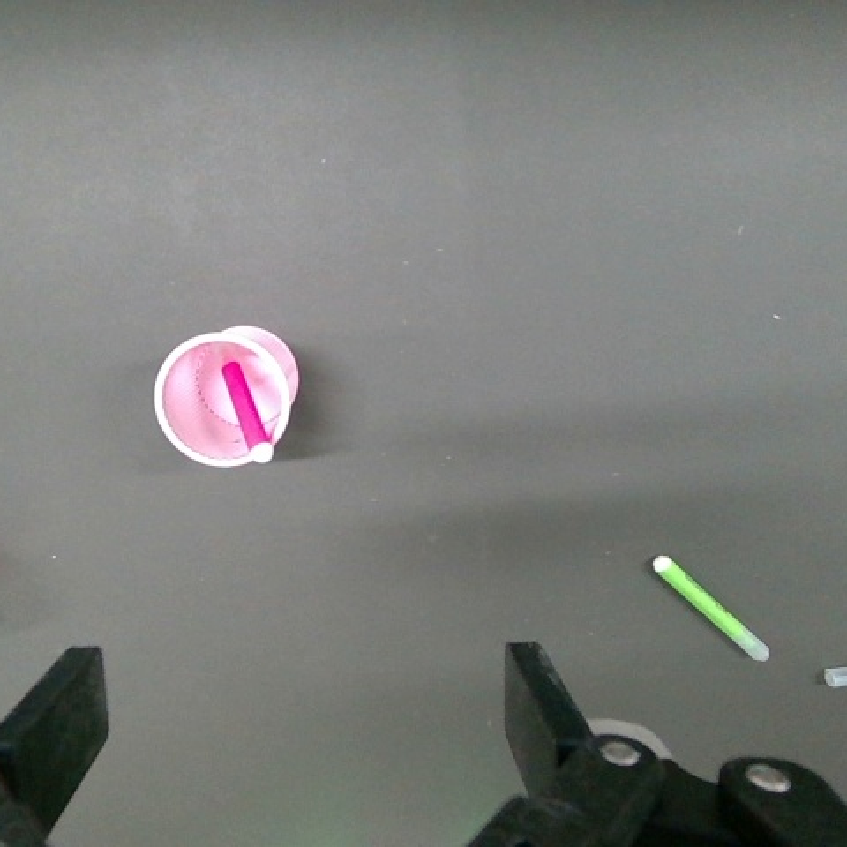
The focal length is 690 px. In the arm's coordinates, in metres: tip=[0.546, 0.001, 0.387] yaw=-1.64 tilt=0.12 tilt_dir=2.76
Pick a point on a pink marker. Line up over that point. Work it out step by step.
Pink marker: pixel (258, 440)
Where the gripper would land: (356, 411)
Offset right in the picture ≈ -0.061 m
Offset up in the picture ≈ 0.000 m
Picture right, in the arm's axes = (cos(yaw), sin(yaw)) = (cos(-1.64), sin(-1.64)) = (-0.069, -0.998)
Picture up, in the arm's axes = (-sin(yaw), cos(yaw)) = (0.998, -0.069)
Move = offset right × picture right + offset up × picture up = -0.061 × (-0.069, -0.998) + 0.000 × (0.998, -0.069) = (0.004, 0.061) m
Target = tip + move = (0.546, 0.001) + (0.004, 0.061) = (0.550, 0.062) m
Distance to move = √(0.004² + 0.061²) = 0.061 m
Lined up before moving (within 0.02 m)? 0.061 ≥ 0.02, so no
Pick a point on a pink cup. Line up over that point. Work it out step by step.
Pink cup: pixel (194, 406)
Where the gripper would land: (356, 411)
Offset right in the picture ≈ -0.121 m
Offset up in the picture ≈ 0.012 m
Picture right, in the arm's axes = (cos(yaw), sin(yaw)) = (cos(-1.64), sin(-1.64)) = (-0.069, -0.998)
Picture up, in the arm's axes = (-sin(yaw), cos(yaw)) = (0.998, -0.069)
Move = offset right × picture right + offset up × picture up = -0.121 × (-0.069, -0.998) + 0.012 × (0.998, -0.069) = (0.020, 0.120) m
Target = tip + move = (0.546, 0.001) + (0.020, 0.120) = (0.566, 0.121) m
Distance to move = √(0.020² + 0.120²) = 0.122 m
Lined up before moving (within 0.02 m)? 0.122 ≥ 0.02, so no
